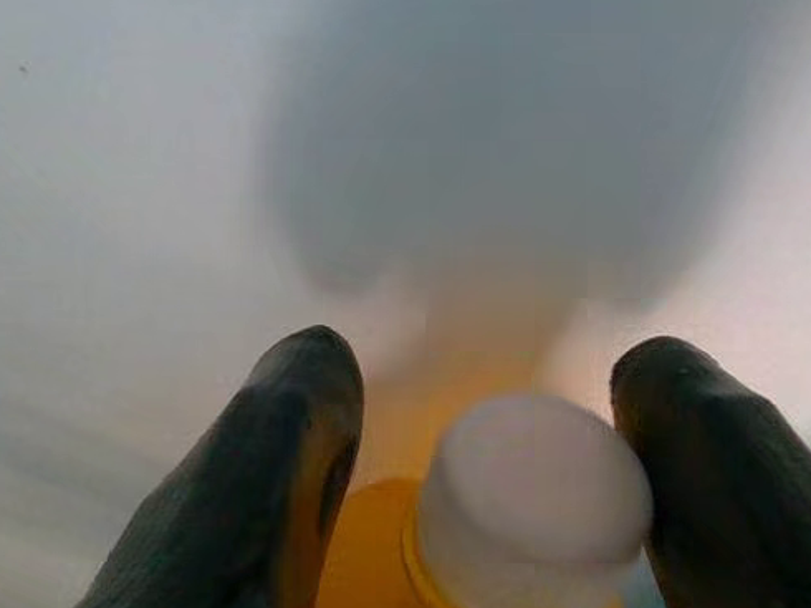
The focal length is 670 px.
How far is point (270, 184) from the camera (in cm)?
11.5
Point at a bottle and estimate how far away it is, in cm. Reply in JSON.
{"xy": [470, 585], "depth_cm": 7.9}
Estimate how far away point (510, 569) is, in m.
0.07
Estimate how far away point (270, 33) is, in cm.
10.1
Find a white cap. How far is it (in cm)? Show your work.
Pixel: (533, 502)
Endpoints: (429, 473), (634, 561)
Span in pixels = sqrt((634 - 429)^2 + (561 - 473)^2) = 223 px
Actual span: about 2.6 cm
Depth = focal length * actual span / span in pixels = 670 * 2.6 / 223 = 7.8 cm
